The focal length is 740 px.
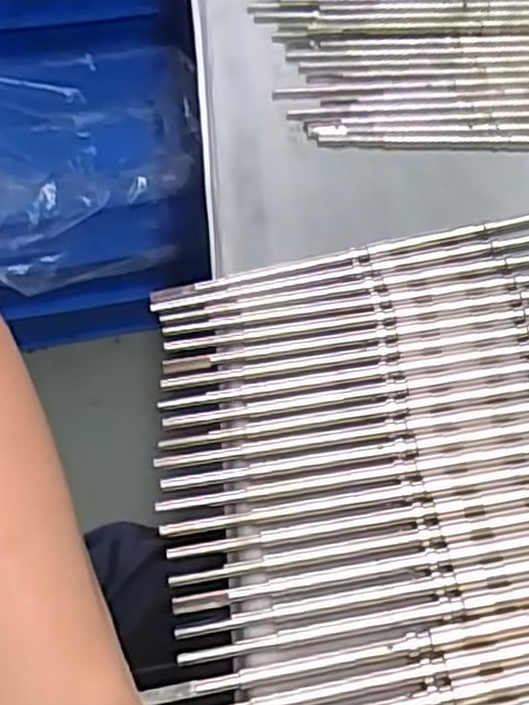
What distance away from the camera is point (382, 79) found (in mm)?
446

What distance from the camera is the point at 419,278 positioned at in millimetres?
371

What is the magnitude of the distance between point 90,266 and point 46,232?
0.071m

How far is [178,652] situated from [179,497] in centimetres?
6.1

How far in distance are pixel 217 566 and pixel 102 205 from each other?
2.490ft

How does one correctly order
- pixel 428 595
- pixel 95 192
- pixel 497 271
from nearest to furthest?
1. pixel 428 595
2. pixel 497 271
3. pixel 95 192

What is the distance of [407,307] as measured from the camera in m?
0.364

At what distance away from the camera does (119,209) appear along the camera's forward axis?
1.001 m

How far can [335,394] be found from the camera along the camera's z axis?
0.345 metres

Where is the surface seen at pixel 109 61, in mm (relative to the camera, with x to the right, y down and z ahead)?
(-231, -445, 1164)

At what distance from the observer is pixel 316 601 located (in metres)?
0.302

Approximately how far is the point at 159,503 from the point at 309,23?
319mm

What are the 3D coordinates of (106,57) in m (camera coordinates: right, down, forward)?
(-0.236, -0.451, 1.163)

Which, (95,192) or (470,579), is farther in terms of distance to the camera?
(95,192)

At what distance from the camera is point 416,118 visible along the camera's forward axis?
1.413ft

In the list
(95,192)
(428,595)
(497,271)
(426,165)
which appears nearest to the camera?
(428,595)

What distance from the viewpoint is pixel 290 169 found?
42.3cm

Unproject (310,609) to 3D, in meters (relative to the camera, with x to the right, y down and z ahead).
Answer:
(0.020, 0.102, 0.301)

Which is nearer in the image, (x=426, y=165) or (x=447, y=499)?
(x=447, y=499)

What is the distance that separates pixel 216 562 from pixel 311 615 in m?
0.045

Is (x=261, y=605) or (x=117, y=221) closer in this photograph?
(x=261, y=605)

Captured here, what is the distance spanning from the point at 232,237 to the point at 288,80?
11.9 centimetres

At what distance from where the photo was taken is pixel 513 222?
0.385 meters
